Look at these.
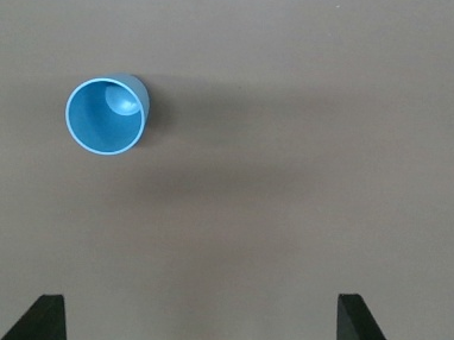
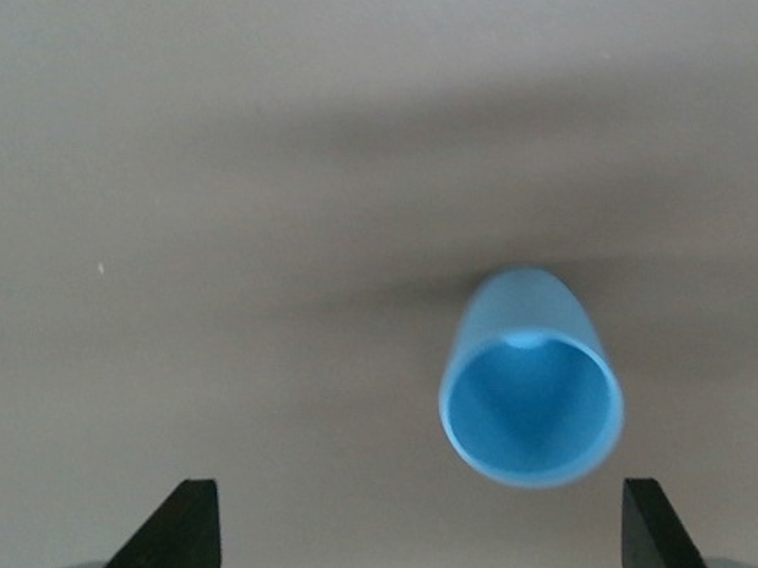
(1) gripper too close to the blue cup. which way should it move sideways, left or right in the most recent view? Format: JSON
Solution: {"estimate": "left"}
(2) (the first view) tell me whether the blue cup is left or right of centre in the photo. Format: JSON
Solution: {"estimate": "left"}
